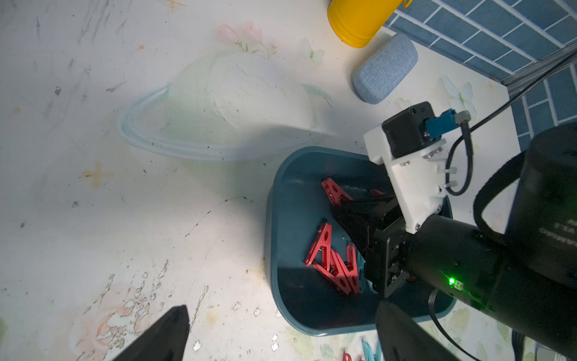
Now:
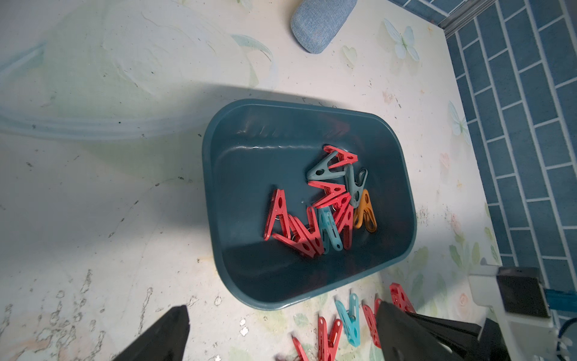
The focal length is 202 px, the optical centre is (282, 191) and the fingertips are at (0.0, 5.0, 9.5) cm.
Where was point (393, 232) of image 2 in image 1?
[432, 285]
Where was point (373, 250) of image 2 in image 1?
[409, 300]
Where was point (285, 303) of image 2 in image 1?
[317, 331]
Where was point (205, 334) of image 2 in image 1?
[242, 339]
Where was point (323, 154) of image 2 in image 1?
[369, 197]
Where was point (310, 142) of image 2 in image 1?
[358, 184]
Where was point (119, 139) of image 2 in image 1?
[205, 160]
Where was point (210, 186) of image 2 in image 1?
[276, 211]
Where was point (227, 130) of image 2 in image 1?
[292, 167]
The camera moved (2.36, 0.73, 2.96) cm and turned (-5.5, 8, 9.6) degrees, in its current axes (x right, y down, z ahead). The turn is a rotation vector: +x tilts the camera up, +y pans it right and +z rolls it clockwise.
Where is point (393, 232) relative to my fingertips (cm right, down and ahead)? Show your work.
Same point in image 1: (432, 285)
Lens distortion: small
With the camera's turn undone = (432, 285) rotated by (5.5, -8, -9.6) degrees = (398, 235)
Parallax in x = 398 - 393 = 5 px, too small to triangulate
Depth ≈ 27.0 cm
Right of the camera ≈ 14.8 cm
Down from the camera ≈ 5.1 cm
Offset = (right, down, depth) - fingertips = (14.8, 5.1, 27.0) - (0.0, 5.0, 9.5) = (14.8, 0.1, 17.5) cm
Between the fingers? no
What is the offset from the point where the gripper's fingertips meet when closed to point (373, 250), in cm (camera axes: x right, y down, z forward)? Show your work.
Same point in image 1: (409, 300)
Lens distortion: small
With the camera's turn undone = (409, 300) rotated by (5.5, -8, -9.6) degrees = (381, 252)
Parallax in x = 381 - 373 = 8 px, too small to triangulate
Depth ≈ 26.4 cm
Right of the camera ≈ 11.9 cm
Down from the camera ≈ 7.1 cm
Offset = (right, down, depth) - fingertips = (11.9, 7.1, 26.4) - (0.0, 5.0, 9.5) = (11.9, 2.1, 16.9) cm
Between the fingers? no
